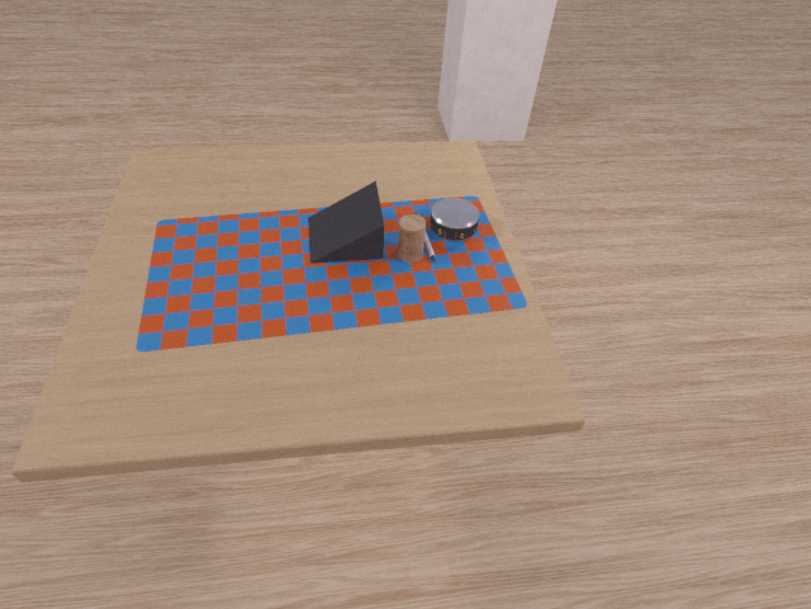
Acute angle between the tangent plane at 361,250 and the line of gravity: 0 degrees
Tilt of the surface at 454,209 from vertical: 90 degrees
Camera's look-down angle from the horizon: 48 degrees
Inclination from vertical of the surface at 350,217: 59 degrees
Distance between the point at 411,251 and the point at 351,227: 11 cm
